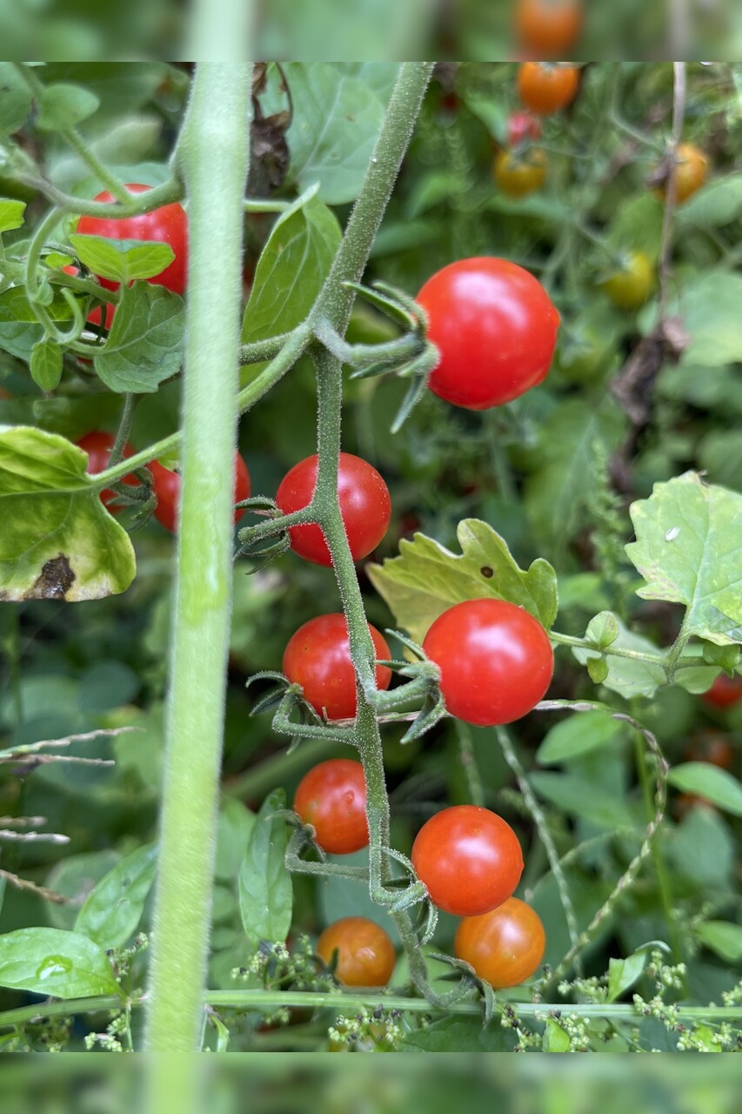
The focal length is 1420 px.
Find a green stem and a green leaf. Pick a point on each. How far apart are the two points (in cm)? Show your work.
Green stem: at (201, 553), depth ≈ 13.6 cm
Green leaf: at (460, 578), depth ≈ 17.3 cm
Offset across the image ≈ 2.7 cm
Depth offset = 17.3 - 13.6 = 3.7 cm
Total distance = √(offset across the image² + depth offset²) = √(2.7² + 3.7²) = 4.6 cm
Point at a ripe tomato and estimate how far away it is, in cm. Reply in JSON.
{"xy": [488, 331], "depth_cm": 16.0}
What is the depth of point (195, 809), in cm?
13.2
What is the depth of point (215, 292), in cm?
14.2
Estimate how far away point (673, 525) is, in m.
0.177
